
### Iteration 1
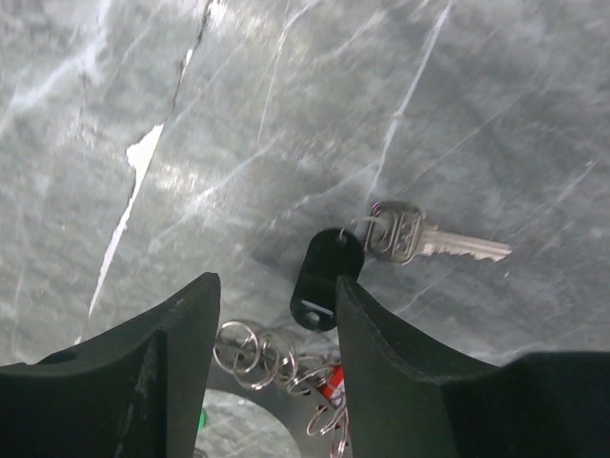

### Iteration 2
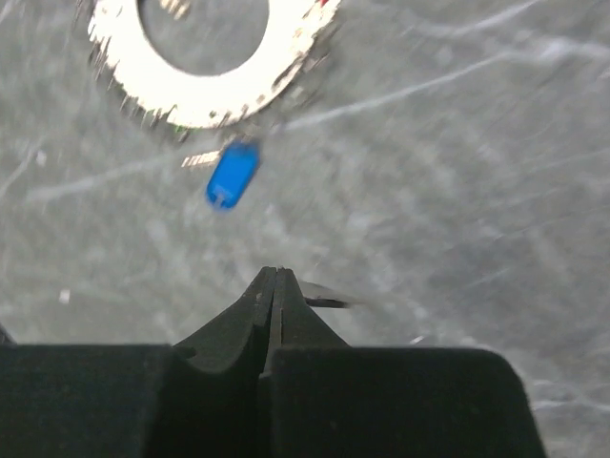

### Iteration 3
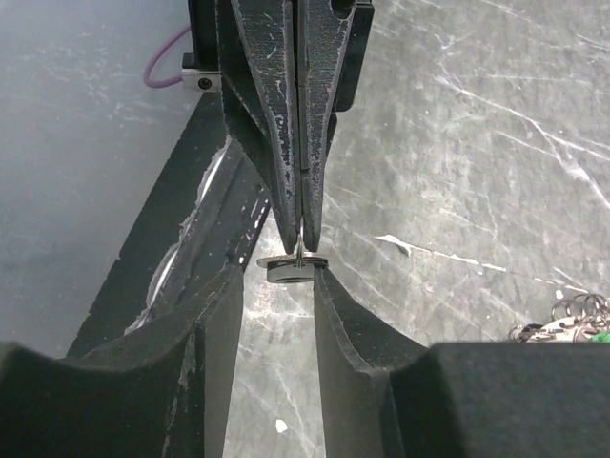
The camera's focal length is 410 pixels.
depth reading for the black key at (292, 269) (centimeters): 14
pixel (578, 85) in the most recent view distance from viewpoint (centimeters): 42
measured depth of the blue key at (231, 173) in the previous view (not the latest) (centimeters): 26
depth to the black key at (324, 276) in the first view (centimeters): 16
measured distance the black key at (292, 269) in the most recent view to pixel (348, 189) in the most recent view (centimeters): 26
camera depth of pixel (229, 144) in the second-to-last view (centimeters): 26
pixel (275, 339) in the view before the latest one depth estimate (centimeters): 8
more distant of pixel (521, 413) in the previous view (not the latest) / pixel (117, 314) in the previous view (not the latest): pixel (117, 314) in the previous view (not the latest)
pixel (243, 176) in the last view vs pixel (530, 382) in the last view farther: pixel (243, 176) in the last view
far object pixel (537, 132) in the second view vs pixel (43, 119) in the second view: pixel (43, 119) in the second view
